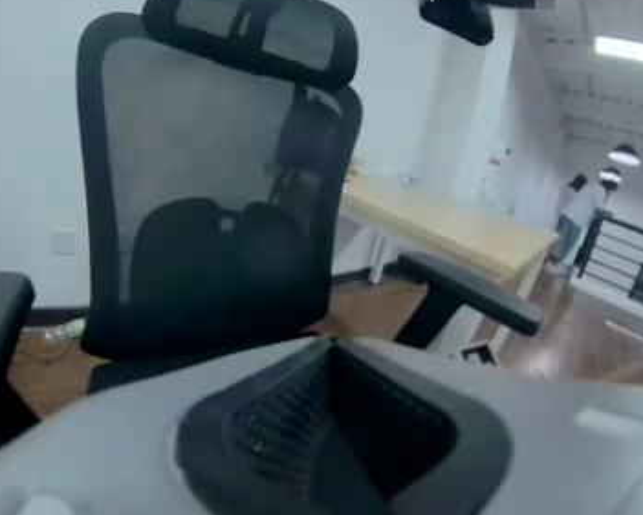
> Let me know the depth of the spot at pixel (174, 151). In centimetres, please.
Approx. 33.4 centimetres.
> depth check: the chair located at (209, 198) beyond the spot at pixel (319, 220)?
No.
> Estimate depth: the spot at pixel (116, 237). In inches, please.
Approx. 12.9 inches.
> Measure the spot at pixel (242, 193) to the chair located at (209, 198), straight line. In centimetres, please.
Approx. 5.3 centimetres.
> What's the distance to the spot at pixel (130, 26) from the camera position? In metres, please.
Approx. 0.233 metres.
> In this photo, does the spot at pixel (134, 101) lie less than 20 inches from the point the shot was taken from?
Yes.
